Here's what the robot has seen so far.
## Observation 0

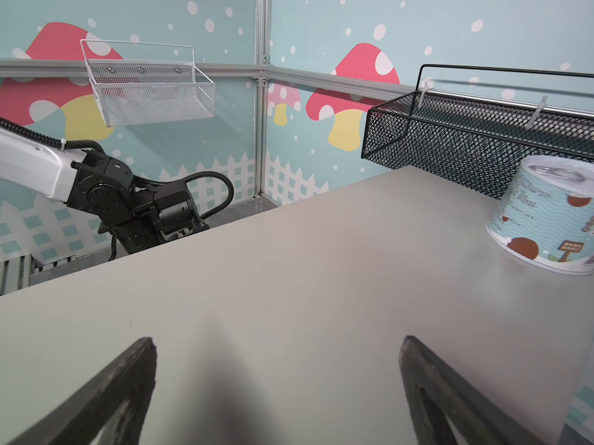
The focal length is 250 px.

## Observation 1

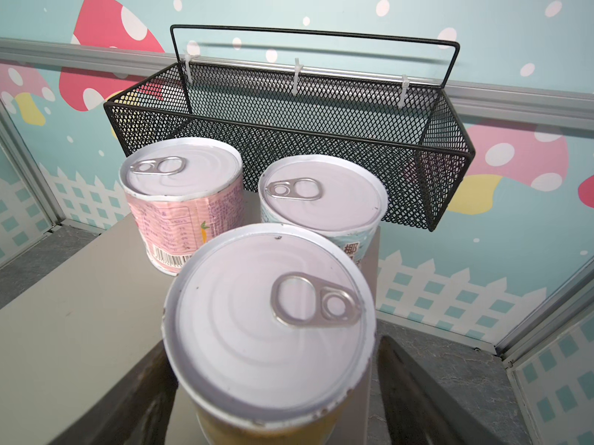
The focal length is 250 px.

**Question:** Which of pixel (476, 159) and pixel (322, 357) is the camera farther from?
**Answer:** pixel (476, 159)

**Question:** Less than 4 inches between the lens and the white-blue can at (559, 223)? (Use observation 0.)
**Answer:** no

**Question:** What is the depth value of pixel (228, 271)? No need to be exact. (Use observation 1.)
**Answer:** about 4 inches

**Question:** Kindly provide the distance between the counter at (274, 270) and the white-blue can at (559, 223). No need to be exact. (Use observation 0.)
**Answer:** about 8 inches

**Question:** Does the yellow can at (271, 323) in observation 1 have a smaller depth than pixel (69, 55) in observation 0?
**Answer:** yes

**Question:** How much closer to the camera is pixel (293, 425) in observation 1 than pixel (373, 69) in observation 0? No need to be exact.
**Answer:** 20 inches

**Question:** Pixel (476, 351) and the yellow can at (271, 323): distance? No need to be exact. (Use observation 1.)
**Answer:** about 25 inches

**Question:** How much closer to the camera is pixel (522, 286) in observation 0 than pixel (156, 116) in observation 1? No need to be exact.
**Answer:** 2 inches

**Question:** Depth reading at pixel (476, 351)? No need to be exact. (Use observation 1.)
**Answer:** about 21 inches

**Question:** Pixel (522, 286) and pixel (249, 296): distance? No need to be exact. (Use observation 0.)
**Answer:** about 8 inches

